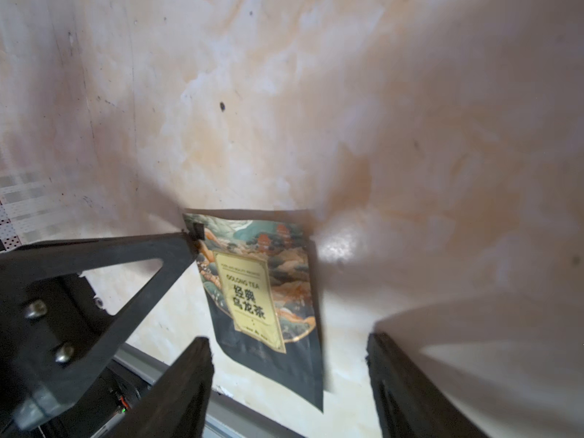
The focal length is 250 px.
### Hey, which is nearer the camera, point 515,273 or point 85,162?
point 515,273

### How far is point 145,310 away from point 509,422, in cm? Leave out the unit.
15.2

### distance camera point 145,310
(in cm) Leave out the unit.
12.3

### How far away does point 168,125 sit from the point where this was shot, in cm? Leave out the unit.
12.8

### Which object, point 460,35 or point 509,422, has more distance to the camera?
point 509,422

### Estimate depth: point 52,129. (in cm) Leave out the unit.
21.1

